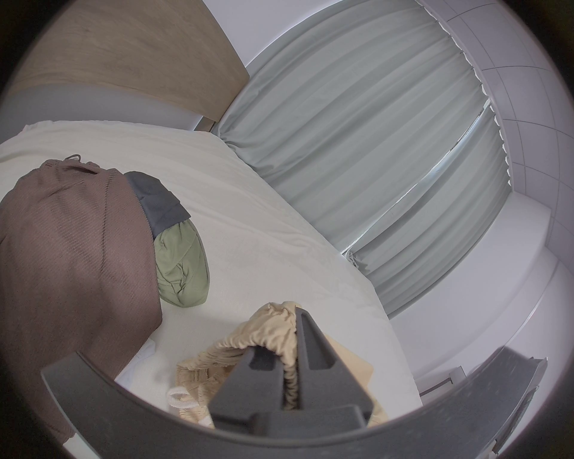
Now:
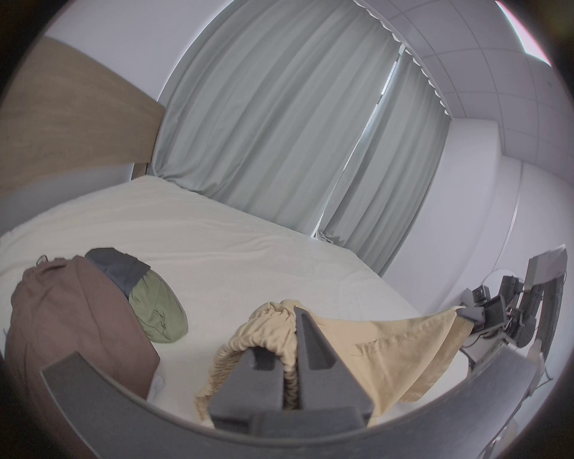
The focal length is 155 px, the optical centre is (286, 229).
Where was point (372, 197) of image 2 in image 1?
[413, 239]
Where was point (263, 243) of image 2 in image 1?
[300, 240]
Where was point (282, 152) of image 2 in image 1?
[346, 161]
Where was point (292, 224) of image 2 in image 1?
[328, 234]
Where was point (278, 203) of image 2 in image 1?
[323, 209]
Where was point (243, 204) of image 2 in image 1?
[290, 196]
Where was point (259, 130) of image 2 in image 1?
[333, 132]
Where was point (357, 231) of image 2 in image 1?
[385, 267]
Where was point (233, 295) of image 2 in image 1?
[261, 280]
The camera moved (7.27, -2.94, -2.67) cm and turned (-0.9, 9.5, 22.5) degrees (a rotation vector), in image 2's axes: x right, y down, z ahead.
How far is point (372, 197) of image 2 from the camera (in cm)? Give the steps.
Match in image 1: (413, 239)
Lens distortion: too large to triangulate
Depth by eye ≈ 140.2 cm
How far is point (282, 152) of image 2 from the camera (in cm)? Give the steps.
Match in image 1: (346, 161)
Lens distortion: too large to triangulate
Depth by eye ≈ 106.2 cm
